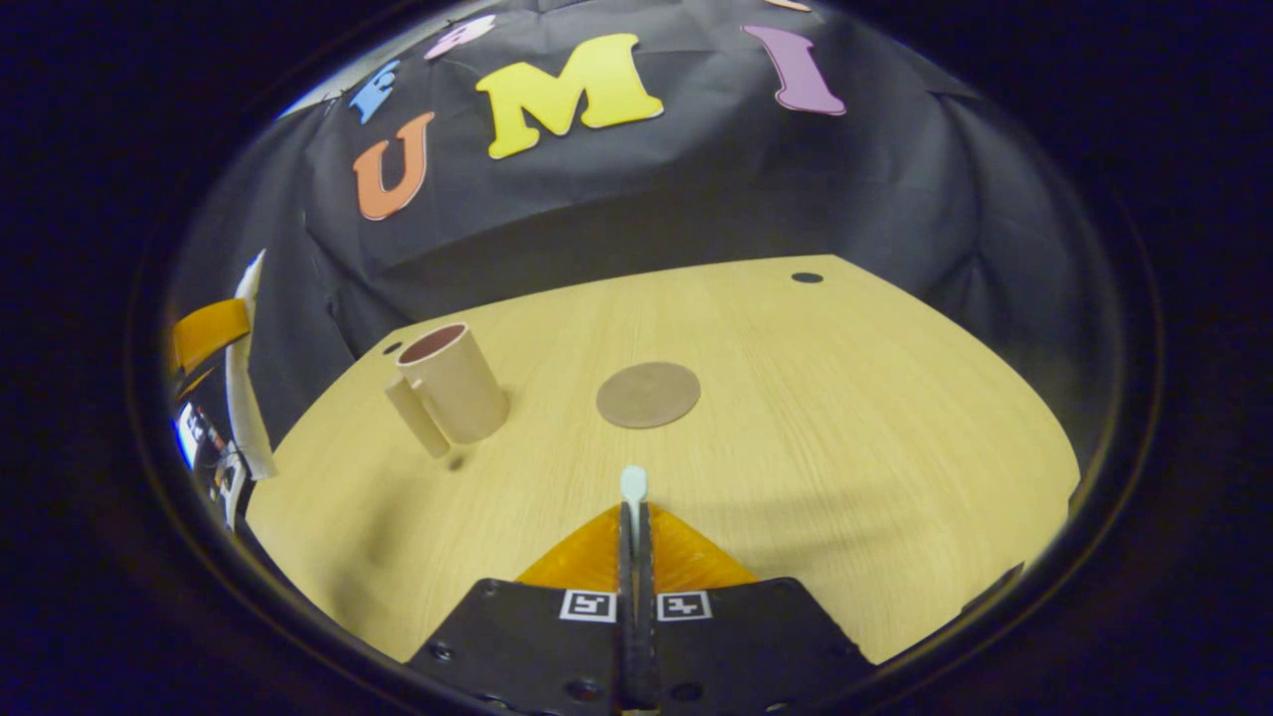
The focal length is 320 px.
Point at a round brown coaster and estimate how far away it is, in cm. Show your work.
Location: (648, 395)
Endpoints: (597, 405), (699, 385)
Size in pixels = √((699 - 597)² + (405 - 385)²) = 104 px
Actual size ≈ 9.2 cm
Distance from the camera = focal length · actual size / size in pixels = 320 · 9.2 / 104 = 28.3 cm
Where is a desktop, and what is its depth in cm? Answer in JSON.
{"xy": [845, 419], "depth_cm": 20.5}
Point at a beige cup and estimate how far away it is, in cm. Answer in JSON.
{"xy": [453, 385], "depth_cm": 22.7}
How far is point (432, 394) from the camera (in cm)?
22.0
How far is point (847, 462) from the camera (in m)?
0.172
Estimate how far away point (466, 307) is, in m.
0.659
